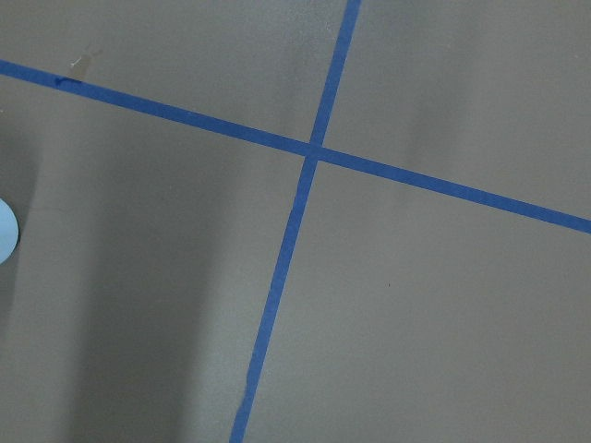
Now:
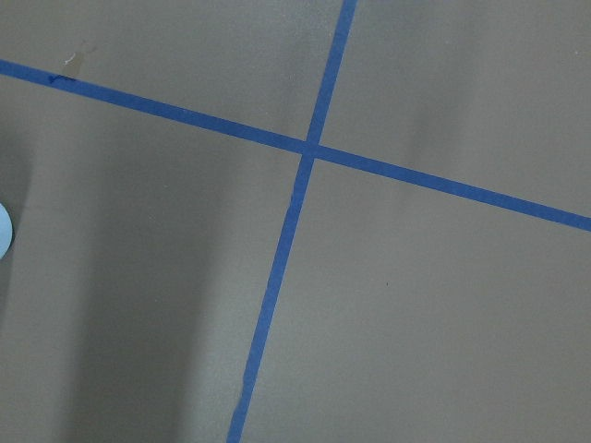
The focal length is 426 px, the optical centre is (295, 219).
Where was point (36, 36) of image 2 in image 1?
[42, 39]
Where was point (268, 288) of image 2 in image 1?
[271, 288]
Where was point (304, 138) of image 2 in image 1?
[307, 140]
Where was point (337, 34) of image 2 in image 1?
[340, 38]
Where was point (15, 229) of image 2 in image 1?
[21, 230]
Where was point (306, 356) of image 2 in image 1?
[308, 356]
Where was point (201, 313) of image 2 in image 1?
[205, 313]
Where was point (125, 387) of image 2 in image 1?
[128, 386]
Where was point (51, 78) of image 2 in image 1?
[57, 81]
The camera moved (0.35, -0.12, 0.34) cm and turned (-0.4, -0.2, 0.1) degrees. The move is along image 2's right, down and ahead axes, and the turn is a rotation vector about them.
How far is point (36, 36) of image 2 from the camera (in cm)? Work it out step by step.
In image 1: (42, 39)
Lens distortion: small
Without the rotation = (42, 39) rotated by (0.4, 0.2, -0.1) degrees = (43, 36)
Disparity in x = 43 - 36 = 7 px, too small to triangulate
Depth ≈ 30.5 cm
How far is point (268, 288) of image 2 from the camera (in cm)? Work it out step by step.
In image 1: (271, 288)
Lens distortion: small
Without the rotation = (271, 288) rotated by (0.4, 0.2, -0.1) degrees = (273, 285)
Disparity in x = 273 - 268 = 5 px, too small to triangulate
Depth ≈ 32.8 cm
